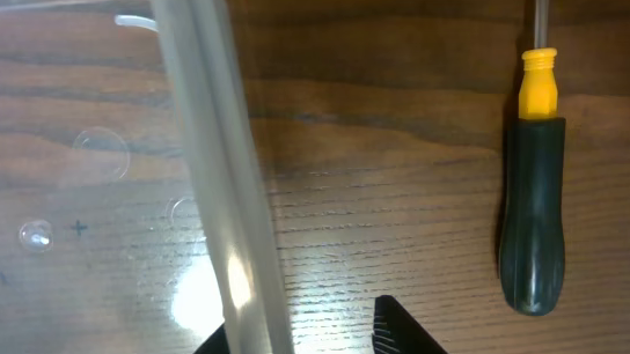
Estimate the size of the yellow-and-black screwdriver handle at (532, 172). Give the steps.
True size ≈ 9.8 cm
Edges: (531, 314), (533, 50)
Size in the image = √((533 - 531)² + (314 - 50)²) = 264 px
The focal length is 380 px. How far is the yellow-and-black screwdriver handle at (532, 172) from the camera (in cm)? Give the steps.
Depth = focal length × true size / size in the image = 380 × 9.8 / 264 = 14.1 cm
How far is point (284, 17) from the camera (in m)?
0.131
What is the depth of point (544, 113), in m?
0.130
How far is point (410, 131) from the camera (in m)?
0.143
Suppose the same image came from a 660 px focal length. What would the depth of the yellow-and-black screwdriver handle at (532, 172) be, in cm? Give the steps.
Depth = focal length × true size / size in the image = 660 × 9.8 / 264 = 24.5 cm
